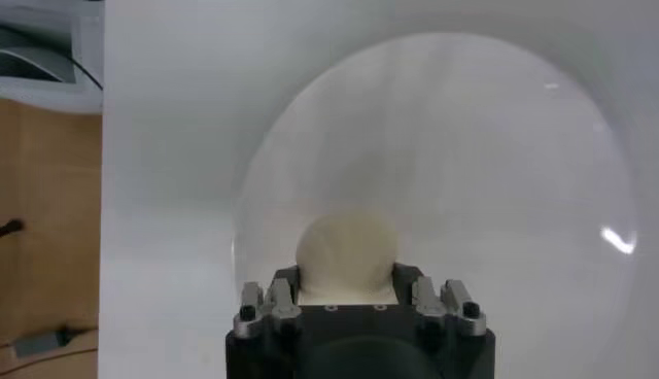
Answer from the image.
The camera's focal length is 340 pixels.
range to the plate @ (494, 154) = 27 centimeters.
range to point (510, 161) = 27 centimeters.
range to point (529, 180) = 27 centimeters.
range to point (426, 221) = 27 centimeters.
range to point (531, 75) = 25 centimeters.
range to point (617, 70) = 27 centimeters.
